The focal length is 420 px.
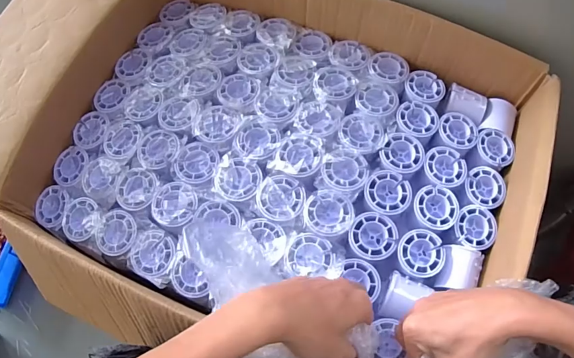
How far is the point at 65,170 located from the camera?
49.7cm

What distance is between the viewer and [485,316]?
0.902ft

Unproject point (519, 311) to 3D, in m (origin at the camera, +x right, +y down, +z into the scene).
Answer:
(0.174, 0.100, 0.265)

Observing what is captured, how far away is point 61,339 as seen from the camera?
76.4 cm

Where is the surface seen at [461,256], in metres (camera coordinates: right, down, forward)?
(0.201, 0.090, 0.443)

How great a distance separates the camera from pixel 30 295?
0.816 m

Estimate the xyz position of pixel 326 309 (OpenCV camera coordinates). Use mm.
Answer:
(28, 99, 303)

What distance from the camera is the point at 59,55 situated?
0.459 metres

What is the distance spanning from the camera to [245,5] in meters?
0.581

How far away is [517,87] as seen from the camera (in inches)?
19.28

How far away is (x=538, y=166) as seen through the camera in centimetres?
40.0

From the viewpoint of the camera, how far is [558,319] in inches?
9.94
